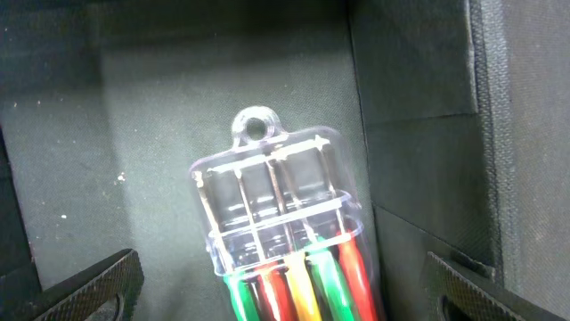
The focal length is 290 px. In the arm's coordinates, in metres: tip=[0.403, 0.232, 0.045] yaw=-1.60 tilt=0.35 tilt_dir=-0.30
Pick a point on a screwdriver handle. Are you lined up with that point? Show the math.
Screwdriver handle: at (242, 299)
Going straight down, the gripper lands at: (272, 220)
Gap right in the picture ≈ -0.015 m
Gap up in the picture ≈ -0.035 m
Picture right, in the arm's axes = (cos(yaw), sin(yaw)) = (cos(-1.60), sin(-1.60)) = (-0.029, -1.000)
Picture up, in the arm's axes = (-sin(yaw), cos(yaw)) = (1.000, -0.029)
Move = gap right * picture right + gap up * picture up = -0.015 * (-0.029, -1.000) + (-0.035) * (1.000, -0.029) = (-0.035, 0.016) m
New position = tip + move = (0.403, 0.232) + (-0.035, 0.016) = (0.368, 0.248) m
Distance to move = sqrt((-0.035)^2 + 0.016^2) = 0.038 m
Lined up (within 0.02 m)? 0.038 >= 0.02, so no
